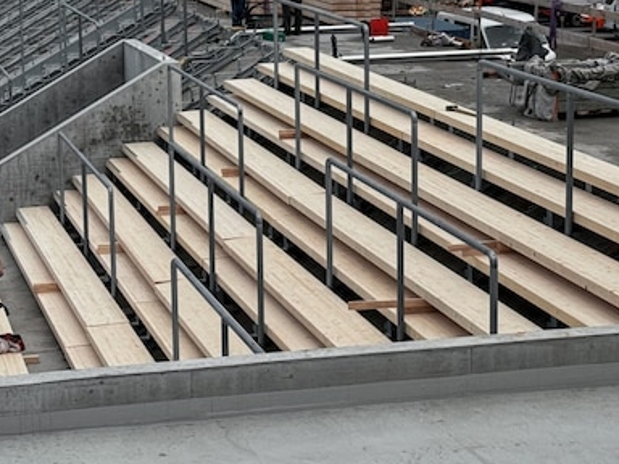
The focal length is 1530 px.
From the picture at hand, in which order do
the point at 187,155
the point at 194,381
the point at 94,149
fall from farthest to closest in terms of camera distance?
the point at 94,149 → the point at 187,155 → the point at 194,381

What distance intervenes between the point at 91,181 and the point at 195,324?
5214mm

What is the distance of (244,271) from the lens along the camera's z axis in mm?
11908

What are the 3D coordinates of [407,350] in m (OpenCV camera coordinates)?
(0.45, 0.54, 7.06)

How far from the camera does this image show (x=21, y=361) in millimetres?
11714

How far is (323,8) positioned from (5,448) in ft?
56.4

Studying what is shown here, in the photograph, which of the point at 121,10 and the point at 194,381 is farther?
the point at 121,10

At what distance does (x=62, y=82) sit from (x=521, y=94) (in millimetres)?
7903

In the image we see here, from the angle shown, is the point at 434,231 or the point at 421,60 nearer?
the point at 434,231

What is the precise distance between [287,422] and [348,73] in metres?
9.54

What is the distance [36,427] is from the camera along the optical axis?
6605 mm

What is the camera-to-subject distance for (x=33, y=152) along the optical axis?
56.0ft

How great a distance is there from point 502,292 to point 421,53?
833 centimetres

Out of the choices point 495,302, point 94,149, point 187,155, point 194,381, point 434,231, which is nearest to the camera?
point 194,381

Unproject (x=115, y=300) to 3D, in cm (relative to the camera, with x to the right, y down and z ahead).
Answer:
(-165, 58, 1311)

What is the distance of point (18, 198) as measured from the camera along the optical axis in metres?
17.0

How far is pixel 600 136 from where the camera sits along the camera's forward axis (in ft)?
43.2

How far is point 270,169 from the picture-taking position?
13.8 meters

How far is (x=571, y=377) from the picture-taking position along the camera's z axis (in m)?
7.22

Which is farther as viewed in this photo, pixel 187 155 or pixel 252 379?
pixel 187 155

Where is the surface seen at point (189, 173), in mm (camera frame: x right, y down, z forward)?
(-1198, -588, 15306)

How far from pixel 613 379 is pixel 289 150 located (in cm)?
737

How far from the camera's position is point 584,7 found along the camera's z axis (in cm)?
2134
